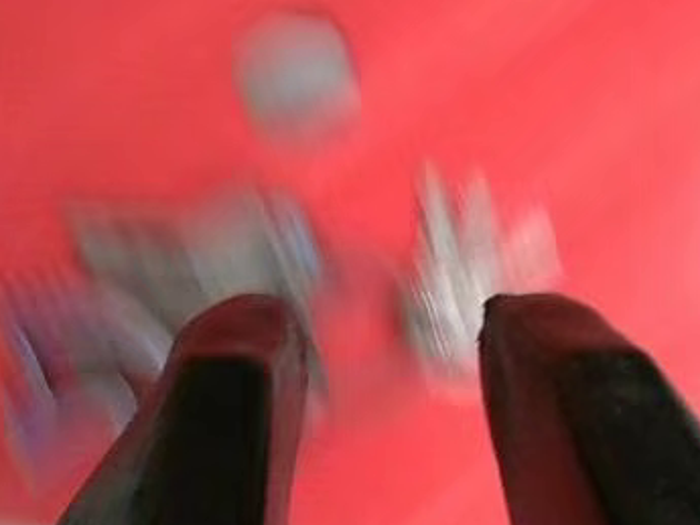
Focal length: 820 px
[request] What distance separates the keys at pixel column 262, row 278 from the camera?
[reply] Approximately 19.5 centimeters
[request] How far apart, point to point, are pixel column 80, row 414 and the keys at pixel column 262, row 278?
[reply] Approximately 5.4 centimeters
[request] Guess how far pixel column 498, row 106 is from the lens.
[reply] Approximately 20.2 centimeters
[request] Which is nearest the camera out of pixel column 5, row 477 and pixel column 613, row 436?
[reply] Pixel column 613, row 436
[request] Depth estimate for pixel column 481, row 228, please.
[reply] Approximately 19.8 centimeters
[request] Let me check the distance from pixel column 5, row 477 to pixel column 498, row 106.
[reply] Approximately 14.9 centimeters
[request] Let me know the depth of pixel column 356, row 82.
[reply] Approximately 20.3 centimeters
